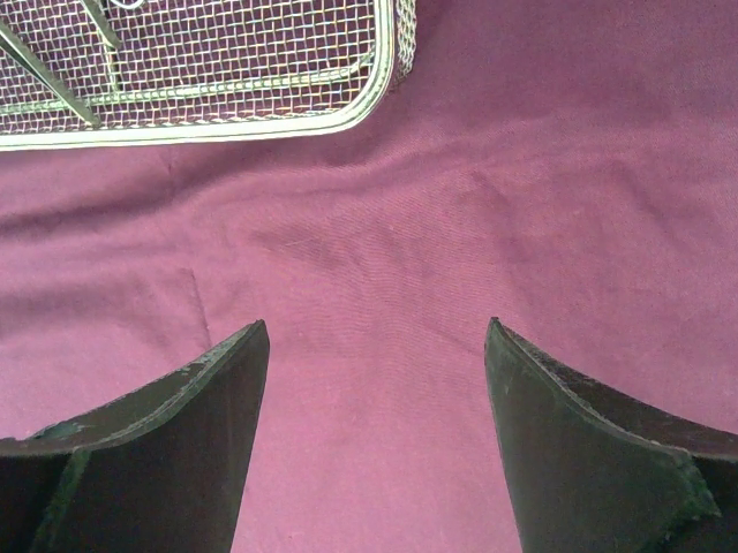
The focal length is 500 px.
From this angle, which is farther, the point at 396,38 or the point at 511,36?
the point at 511,36

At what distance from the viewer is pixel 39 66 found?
27.0 centimetres

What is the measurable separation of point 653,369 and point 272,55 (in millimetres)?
232

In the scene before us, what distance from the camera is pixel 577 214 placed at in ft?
0.714

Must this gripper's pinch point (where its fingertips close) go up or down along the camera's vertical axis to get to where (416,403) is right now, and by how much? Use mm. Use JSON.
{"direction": "down", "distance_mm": 54}

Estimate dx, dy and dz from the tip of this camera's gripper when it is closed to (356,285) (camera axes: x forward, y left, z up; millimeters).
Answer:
(113, 8, 12)

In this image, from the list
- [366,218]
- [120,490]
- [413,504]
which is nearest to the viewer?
[120,490]

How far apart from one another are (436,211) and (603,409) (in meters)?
0.164

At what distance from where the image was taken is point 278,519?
33.8 centimetres

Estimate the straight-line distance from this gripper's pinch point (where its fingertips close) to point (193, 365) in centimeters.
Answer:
5.8

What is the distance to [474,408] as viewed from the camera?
265mm

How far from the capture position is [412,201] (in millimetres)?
239

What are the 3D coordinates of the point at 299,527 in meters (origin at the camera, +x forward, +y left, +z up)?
(0.334, 0.047, -0.169)

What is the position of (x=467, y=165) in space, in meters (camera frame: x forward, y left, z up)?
(0.225, -0.045, 0.051)

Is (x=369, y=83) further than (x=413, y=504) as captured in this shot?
No

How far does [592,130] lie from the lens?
0.205m

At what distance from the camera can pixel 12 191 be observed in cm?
31.3

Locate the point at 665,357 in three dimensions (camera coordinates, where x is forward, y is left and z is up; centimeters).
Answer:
(22.5, -13.8, -3.8)

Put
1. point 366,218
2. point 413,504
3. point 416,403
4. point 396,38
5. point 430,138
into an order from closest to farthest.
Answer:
point 396,38, point 430,138, point 366,218, point 416,403, point 413,504

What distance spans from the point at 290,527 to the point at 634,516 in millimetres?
320

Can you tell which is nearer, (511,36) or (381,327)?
(511,36)

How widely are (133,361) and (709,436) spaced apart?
33.2cm

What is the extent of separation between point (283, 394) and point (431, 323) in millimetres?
107

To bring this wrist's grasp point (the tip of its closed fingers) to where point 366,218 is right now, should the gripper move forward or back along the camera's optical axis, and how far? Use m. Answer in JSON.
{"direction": "forward", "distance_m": 0.099}

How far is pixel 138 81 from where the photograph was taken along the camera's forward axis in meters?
0.260

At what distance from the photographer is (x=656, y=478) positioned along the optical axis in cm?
5.7

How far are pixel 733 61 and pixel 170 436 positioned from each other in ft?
0.740
